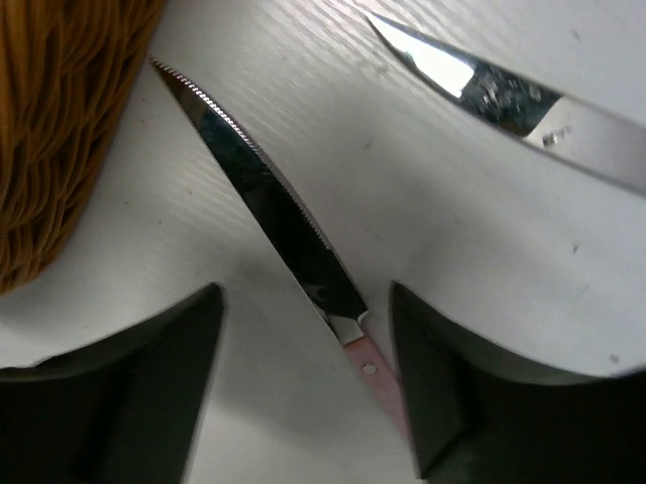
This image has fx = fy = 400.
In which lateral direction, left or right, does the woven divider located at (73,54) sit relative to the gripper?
left
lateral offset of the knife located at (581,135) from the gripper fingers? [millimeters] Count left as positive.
-88
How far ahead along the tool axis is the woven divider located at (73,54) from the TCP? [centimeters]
0.7
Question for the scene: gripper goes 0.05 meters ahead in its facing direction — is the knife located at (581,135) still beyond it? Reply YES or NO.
NO
